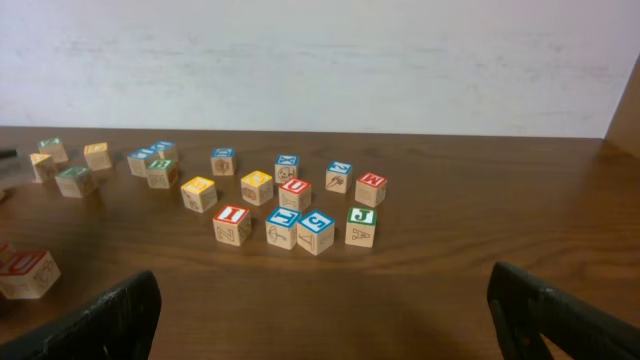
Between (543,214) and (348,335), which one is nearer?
(348,335)

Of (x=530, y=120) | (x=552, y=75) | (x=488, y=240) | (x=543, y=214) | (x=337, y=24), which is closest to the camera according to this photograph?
(x=488, y=240)

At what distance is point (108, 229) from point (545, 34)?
2.334ft

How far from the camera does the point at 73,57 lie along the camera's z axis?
1.826ft

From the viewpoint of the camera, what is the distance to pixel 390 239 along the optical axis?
36.0 centimetres

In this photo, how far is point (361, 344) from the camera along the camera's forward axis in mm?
254

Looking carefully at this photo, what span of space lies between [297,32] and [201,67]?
178 mm

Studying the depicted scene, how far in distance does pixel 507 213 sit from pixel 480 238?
7.2cm

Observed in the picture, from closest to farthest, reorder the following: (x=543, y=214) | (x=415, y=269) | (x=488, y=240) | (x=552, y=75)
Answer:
(x=415, y=269), (x=488, y=240), (x=543, y=214), (x=552, y=75)

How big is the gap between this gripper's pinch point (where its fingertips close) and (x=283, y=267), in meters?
0.236

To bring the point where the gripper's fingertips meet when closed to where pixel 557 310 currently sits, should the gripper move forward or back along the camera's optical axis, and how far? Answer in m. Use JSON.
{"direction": "back", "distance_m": 0.025}

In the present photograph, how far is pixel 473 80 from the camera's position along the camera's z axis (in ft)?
1.886

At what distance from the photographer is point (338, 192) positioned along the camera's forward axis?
43.9 centimetres

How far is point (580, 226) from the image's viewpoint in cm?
38.5

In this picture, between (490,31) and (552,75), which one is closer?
(490,31)

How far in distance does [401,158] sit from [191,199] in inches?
12.84

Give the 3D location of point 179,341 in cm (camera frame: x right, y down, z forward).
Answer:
(-10.9, 12.8, 25.4)

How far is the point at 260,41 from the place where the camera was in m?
0.543

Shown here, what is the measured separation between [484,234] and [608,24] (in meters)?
0.462

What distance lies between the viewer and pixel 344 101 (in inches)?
23.38

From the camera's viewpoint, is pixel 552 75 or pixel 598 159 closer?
pixel 598 159

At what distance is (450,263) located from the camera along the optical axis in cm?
33.0

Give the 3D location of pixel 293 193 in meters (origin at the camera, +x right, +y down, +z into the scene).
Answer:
(-0.028, 0.017, 0.384)

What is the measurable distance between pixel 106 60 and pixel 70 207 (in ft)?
0.963

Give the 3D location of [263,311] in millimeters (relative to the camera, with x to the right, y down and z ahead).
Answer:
(-46, 115, 279)

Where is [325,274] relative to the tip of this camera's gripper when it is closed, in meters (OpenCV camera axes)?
(0.008, 0.058, 0.221)

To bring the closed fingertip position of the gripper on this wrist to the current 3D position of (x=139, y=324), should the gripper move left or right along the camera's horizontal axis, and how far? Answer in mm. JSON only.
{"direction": "left", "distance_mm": 46}
